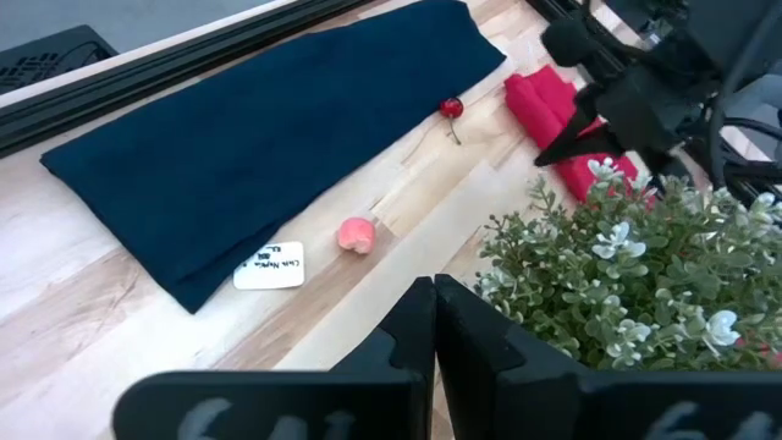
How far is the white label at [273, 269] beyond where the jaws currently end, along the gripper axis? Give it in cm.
16.8 centimetres forward.
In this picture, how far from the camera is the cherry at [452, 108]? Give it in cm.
Roughly 42.7 centimetres.
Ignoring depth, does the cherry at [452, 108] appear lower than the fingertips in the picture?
No.
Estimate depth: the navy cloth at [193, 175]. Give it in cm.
Close to 29.7 centimetres.
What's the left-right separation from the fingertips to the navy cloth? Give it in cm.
Close to 16.3 centimetres left.
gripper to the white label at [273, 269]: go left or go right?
It's left for the white label at [273, 269].
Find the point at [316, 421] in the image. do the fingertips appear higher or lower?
The fingertips are higher in the image.
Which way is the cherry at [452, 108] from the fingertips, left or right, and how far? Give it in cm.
From here, 5.1 centimetres right.
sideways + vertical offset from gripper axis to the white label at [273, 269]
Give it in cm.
The gripper should go 10.1 centimetres left and 7.7 centimetres down.
